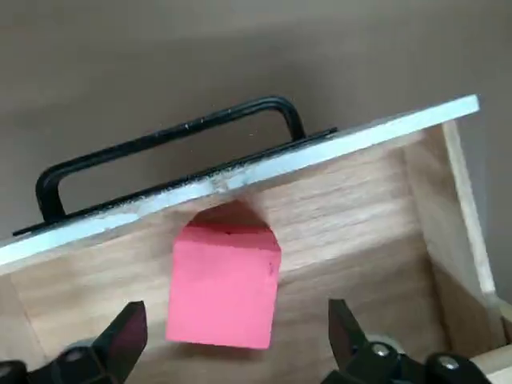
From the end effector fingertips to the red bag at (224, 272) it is 2.1 cm.
